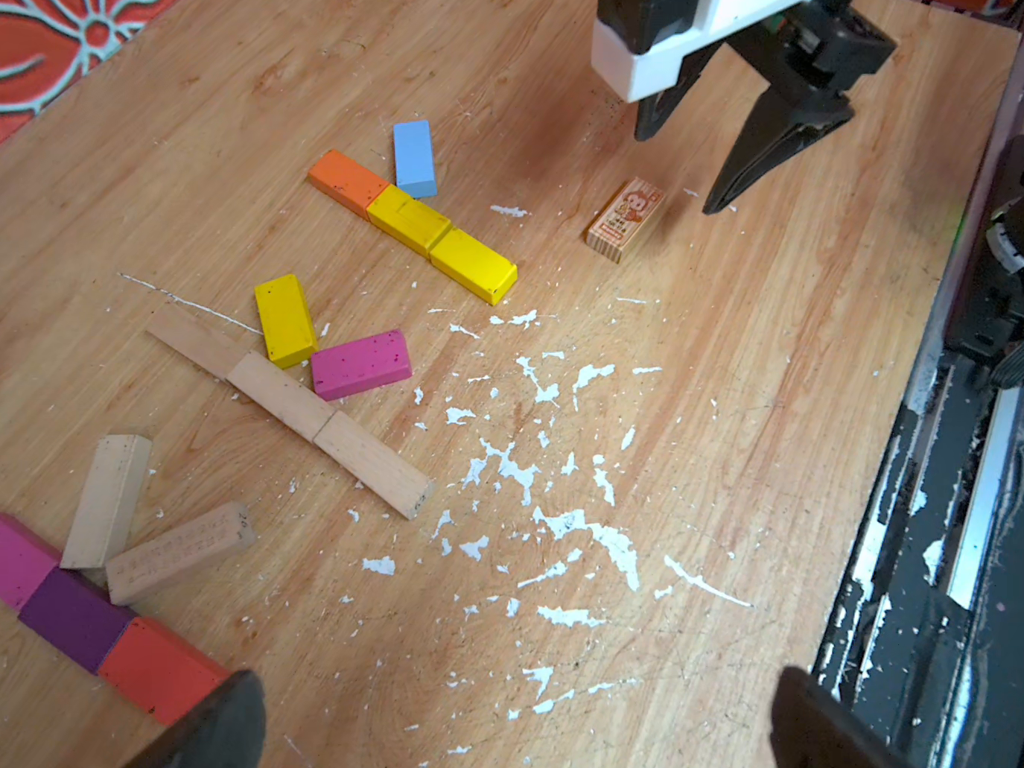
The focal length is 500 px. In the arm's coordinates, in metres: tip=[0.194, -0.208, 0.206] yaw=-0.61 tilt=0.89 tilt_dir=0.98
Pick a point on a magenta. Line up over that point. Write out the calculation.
Magenta: at (3, 555)
Spot straight below the gripper: (529, 666)
Gap right in the picture ≈ -0.302 m
Gap up in the picture ≈ 0.056 m
Picture right, in the arm's axes = (cos(yaw), sin(yaw)) = (cos(-0.61), sin(-0.61)) = (0.820, -0.573)
Picture up, in the arm's axes = (-sin(yaw), cos(yaw)) = (0.573, 0.820)
Move = gap right · picture right + gap up · picture up = -0.302 · (0.820, -0.573) + 0.056 · (0.573, 0.820) = (-0.216, 0.219) m
New position = tip + move = (0.194, -0.208) + (-0.216, 0.219) = (-0.022, 0.011) m
Length of the move = √((-0.216)² + 0.219²) = 0.308 m
Lined up before the move (within 0.02 m)? 0.308 ≥ 0.02, so no
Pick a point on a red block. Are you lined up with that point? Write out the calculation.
Red block: at (156, 667)
Spot straight below the gripper: (529, 666)
Gap right in the picture ≈ -0.196 m
Gap up in the picture ≈ 0.001 m
Picture right, in the arm's axes = (cos(yaw), sin(yaw)) = (cos(-0.61), sin(-0.61)) = (0.820, -0.573)
Picture up, in the arm's axes = (-sin(yaw), cos(yaw)) = (0.573, 0.820)
Move = gap right · picture right + gap up · picture up = -0.196 · (0.820, -0.573) + 0.001 · (0.573, 0.820) = (-0.160, 0.113) m
New position = tip + move = (0.194, -0.208) + (-0.160, 0.113) = (0.034, -0.095) m
Length of the move = √((-0.160)² + 0.113²) = 0.196 m
Lined up (within 0.02 m)? 0.196 ≥ 0.02, so no
